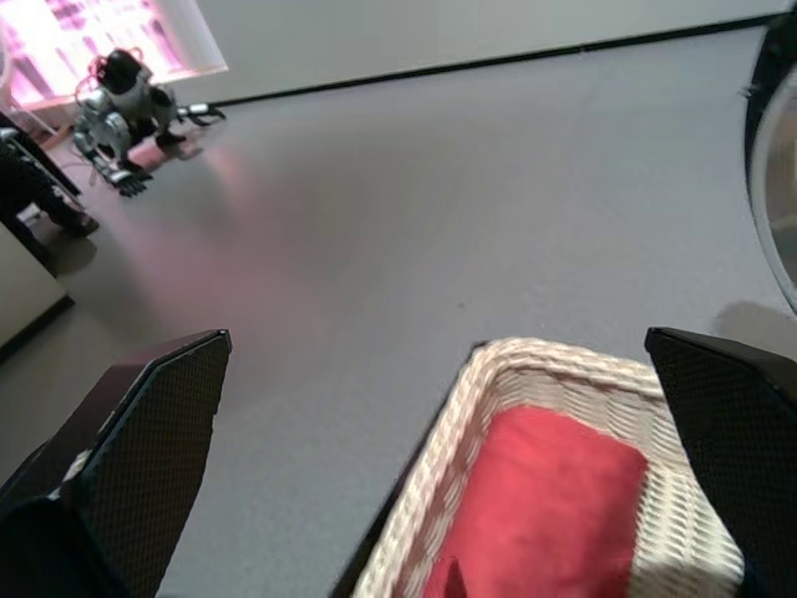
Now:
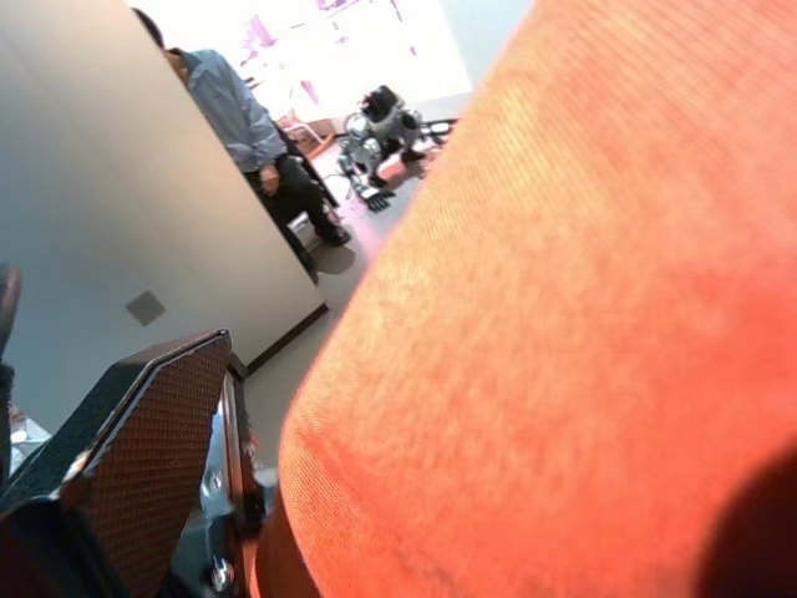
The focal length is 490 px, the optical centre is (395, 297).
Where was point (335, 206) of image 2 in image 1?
[76, 193]
